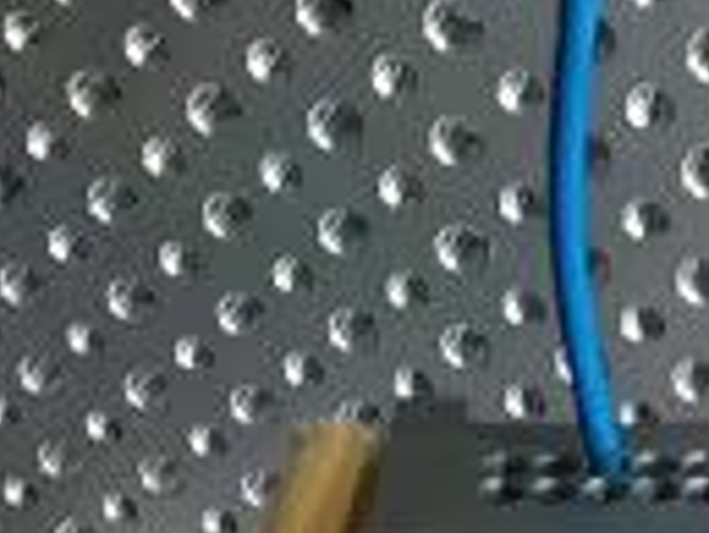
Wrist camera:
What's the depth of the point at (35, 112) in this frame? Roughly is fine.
About 28 centimeters.

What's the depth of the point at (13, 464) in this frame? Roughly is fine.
About 33 centimeters.

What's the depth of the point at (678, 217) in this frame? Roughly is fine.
About 25 centimeters.

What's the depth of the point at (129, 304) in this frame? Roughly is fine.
About 30 centimeters.

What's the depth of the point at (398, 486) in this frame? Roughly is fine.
About 12 centimeters.

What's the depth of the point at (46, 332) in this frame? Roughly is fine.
About 31 centimeters.

